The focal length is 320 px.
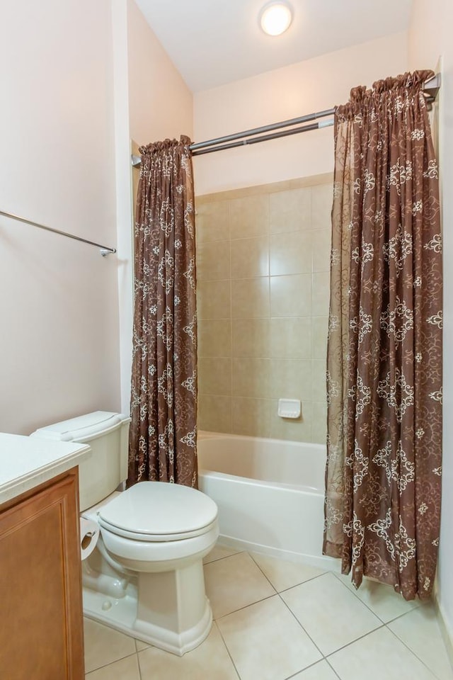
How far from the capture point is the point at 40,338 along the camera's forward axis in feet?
4.39

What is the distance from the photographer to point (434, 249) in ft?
3.96

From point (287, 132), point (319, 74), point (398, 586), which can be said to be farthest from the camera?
point (319, 74)

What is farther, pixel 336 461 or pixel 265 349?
pixel 265 349

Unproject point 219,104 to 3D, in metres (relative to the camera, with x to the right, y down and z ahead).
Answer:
(-0.05, -1.72, 2.35)

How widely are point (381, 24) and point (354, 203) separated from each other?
1406mm

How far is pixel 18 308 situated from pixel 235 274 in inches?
55.6

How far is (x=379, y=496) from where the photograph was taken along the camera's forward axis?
1.33 metres

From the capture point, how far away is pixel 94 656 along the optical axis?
1.13 metres

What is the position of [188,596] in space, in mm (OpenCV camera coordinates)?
(-139, 941, 1183)

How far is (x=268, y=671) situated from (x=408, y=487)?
2.57 feet

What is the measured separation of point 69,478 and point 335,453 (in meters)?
1.07

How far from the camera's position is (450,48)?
1.11 m

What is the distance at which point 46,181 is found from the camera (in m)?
1.36

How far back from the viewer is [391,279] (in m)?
1.26

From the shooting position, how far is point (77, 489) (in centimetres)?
76

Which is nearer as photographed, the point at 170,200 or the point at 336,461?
the point at 336,461

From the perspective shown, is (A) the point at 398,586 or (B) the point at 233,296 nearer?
(A) the point at 398,586

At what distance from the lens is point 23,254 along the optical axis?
1.27m

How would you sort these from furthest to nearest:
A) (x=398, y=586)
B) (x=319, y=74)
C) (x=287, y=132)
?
(x=319, y=74) → (x=287, y=132) → (x=398, y=586)

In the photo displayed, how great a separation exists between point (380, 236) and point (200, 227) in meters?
1.45

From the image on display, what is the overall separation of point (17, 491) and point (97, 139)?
170 centimetres

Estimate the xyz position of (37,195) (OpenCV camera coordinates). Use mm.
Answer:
(-772, -592, 1319)
